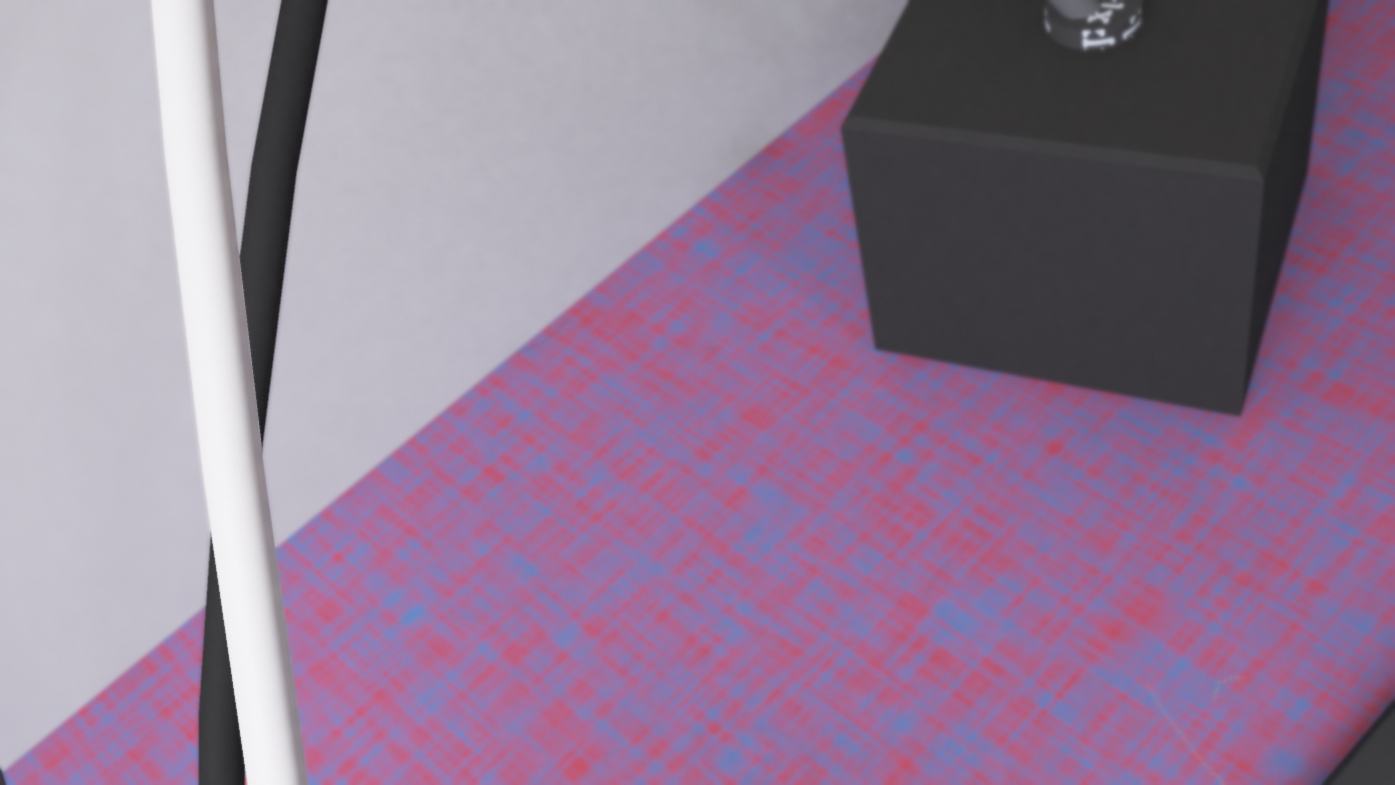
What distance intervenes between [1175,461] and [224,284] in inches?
10.75

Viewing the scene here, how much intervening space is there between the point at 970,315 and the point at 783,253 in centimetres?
7.3

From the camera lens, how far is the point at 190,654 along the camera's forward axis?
386 millimetres

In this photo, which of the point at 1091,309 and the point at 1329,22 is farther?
the point at 1329,22

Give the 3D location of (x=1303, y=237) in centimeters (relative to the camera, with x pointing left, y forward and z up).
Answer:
(-15.5, 40.7, 4.0)

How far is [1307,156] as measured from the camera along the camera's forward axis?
0.408 meters

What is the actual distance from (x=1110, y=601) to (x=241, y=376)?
246mm

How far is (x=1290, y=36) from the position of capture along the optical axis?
0.342m

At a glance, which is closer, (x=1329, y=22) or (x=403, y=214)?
(x=403, y=214)

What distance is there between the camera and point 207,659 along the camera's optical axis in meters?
0.178

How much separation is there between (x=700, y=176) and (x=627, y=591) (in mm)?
137

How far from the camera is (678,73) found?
430mm

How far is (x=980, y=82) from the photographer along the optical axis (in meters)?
0.351

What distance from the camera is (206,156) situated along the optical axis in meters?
0.144

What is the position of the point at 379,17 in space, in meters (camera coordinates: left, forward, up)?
(0.070, 0.353, 0.083)

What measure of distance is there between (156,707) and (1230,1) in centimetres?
29.5

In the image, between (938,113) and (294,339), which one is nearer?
(938,113)

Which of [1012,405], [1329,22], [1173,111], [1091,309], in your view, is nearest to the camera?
[1173,111]

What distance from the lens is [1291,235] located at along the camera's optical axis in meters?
0.408

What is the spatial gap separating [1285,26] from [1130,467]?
103 mm

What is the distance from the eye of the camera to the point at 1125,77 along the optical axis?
13.51 inches

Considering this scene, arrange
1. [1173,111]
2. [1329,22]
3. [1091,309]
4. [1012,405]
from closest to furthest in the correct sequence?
1. [1173,111]
2. [1091,309]
3. [1012,405]
4. [1329,22]

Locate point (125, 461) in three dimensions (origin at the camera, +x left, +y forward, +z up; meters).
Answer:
(0.129, 0.358, -0.016)
